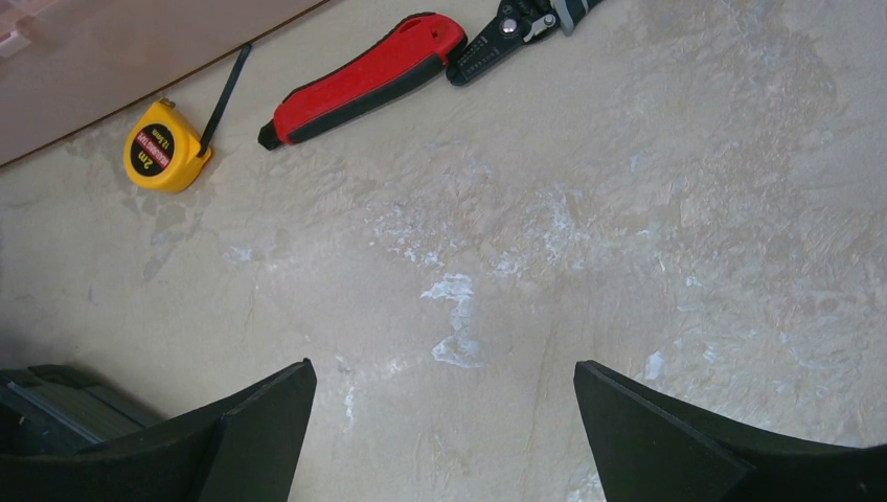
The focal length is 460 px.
the handle located at (x=408, y=58) sideways distance from gripper	0.9 inches to the left
tool tip to the handle located at (x=408, y=58) along axis	8.4 inches
